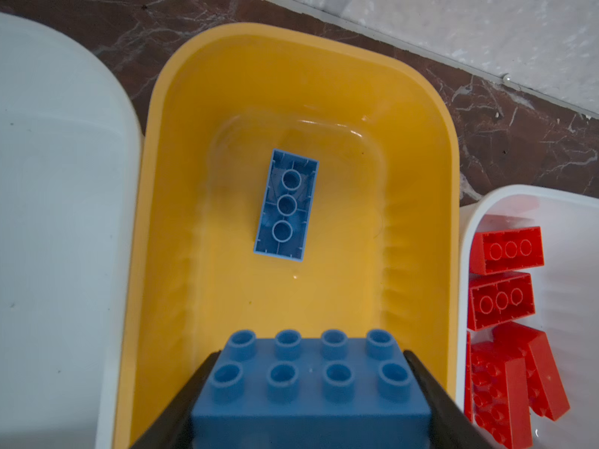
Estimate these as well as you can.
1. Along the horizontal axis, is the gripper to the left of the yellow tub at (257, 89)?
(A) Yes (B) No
B
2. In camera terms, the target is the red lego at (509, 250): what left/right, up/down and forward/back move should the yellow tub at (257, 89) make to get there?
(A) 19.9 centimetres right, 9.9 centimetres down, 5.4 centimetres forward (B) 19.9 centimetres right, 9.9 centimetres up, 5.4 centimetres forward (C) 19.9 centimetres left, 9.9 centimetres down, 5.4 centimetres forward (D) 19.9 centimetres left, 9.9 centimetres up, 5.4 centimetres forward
A
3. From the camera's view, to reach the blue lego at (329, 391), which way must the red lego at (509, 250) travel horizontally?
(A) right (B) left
B
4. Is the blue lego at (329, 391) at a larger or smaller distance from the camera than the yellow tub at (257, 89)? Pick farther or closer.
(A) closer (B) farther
A
